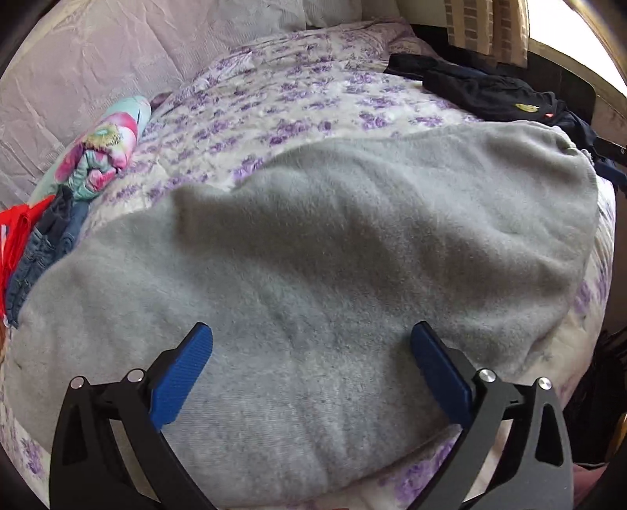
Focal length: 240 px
Give me the range from the camera to the purple-flowered bedspread at column 274, row 98. A rough figure will do.
Looks like 15 inches.

What's the 3D distance point column 320, row 164 to the purple-flowered bedspread at column 274, row 98? A rough figure will do.
About 14 inches apart.

Please determine how far apart point column 405, row 416 and point column 277, row 434 are. A rough figure will do.
Around 2 inches, point to point.

Can you see whether point column 255, row 58 or point column 277, row 434 is farther from the camera?
That would be point column 255, row 58.

Any idea how far point column 118, row 212 is from point column 276, row 101? A rough figure will do.
I get 13 inches.

